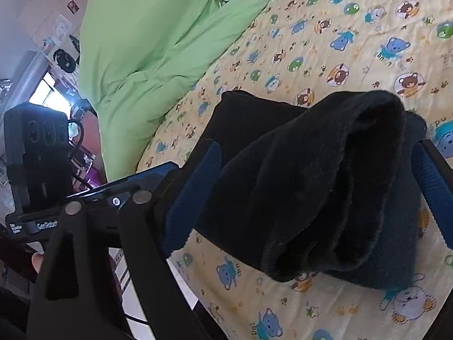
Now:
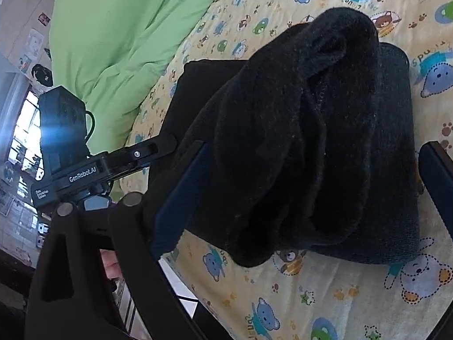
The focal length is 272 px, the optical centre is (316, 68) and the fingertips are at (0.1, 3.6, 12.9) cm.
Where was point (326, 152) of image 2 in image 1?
[352, 201]
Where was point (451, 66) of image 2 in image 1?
out of view
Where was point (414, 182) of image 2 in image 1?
[415, 230]
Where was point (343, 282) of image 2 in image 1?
[345, 301]
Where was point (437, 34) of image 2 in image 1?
out of view
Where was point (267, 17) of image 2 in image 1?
[302, 56]
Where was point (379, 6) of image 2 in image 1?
[407, 66]
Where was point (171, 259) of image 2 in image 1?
[183, 264]
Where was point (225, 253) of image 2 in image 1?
[246, 267]
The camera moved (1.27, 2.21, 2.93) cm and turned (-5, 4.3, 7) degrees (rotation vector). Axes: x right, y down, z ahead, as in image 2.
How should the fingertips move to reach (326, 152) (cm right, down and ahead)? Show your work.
Same point in image 1: (352, 201)
Lens distortion: too large to triangulate
Depth ~ 11.0 cm
Right of the camera = (x - centre x) * depth / focal length = (326 - 316) * 11.0 / 272 = 0.4 cm
Down from the camera = (y - centre y) * depth / focal length = (152 - 68) * 11.0 / 272 = 3.4 cm
Offset = (right, down, depth) - fingertips = (0.4, 3.4, 11.0) - (0.1, 3.6, 12.9) = (0.3, -0.2, -1.9) cm
Would closing now pinch that exact spot? yes
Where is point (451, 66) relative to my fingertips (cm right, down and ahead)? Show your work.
Same point in image 1: out of view, so can't triangulate
Depth ~ 15.4 cm
Right of the camera ~ 8.4 cm
Down from the camera ~ -0.1 cm
Offset = (right, down, depth) - fingertips = (8.4, -0.1, 15.4) - (0.1, 3.6, 12.9) = (8.3, -3.7, 2.5) cm
Would closing now pinch that exact spot? no
